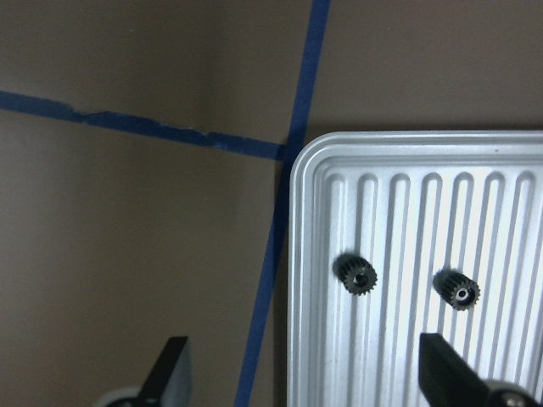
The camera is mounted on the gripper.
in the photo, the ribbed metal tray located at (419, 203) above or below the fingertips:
Above.
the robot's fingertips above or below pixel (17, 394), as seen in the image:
Above.
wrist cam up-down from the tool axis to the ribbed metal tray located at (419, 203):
Up by 0.051 metres.
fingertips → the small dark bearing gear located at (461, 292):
0.145 metres.
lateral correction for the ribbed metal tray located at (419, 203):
Right.
